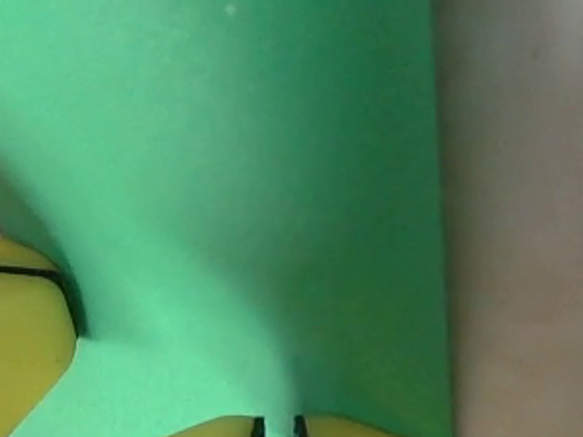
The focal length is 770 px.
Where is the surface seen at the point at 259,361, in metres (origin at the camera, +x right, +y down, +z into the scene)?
(-0.004, 0.018, 0.099)

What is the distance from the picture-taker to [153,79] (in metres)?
0.094

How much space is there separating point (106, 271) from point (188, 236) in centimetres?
2.5

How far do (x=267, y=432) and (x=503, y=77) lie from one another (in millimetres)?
59

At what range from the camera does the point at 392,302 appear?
0.080 m

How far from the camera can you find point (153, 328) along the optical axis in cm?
11.4

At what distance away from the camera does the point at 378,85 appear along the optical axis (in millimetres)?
72

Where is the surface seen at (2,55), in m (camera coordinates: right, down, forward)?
(-0.046, -0.026, 0.121)

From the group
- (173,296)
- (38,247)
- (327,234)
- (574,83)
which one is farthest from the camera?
(38,247)

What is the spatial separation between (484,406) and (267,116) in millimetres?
37

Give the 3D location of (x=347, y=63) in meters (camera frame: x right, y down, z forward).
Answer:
(0.005, -0.015, 0.073)

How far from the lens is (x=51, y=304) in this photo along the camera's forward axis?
4.90 inches

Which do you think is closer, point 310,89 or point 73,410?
point 310,89

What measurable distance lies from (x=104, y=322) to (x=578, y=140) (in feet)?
0.279

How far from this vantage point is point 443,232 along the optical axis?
0.073 metres

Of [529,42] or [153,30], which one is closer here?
[529,42]

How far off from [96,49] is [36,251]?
4.6 centimetres

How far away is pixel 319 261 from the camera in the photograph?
8.4 cm

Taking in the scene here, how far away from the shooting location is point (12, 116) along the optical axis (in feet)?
0.408

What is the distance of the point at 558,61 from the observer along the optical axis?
6.1 cm

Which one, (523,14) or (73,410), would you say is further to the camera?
(73,410)

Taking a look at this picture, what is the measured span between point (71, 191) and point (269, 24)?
5.4 cm

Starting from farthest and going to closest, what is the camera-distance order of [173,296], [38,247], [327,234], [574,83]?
[38,247], [173,296], [327,234], [574,83]
